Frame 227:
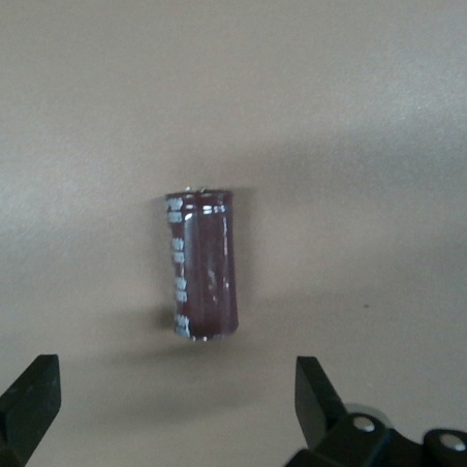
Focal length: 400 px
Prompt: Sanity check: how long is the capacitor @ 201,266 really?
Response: 6.2 cm

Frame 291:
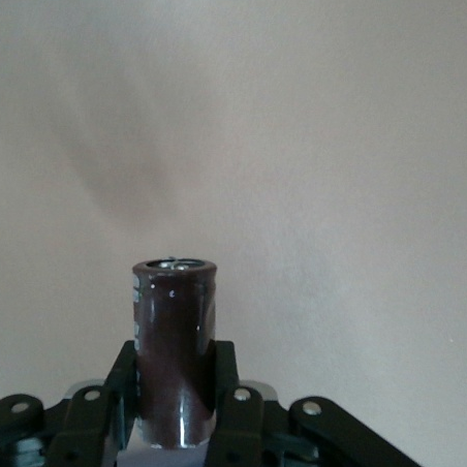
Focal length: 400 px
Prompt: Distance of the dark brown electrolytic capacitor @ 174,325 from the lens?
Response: 12.5 cm

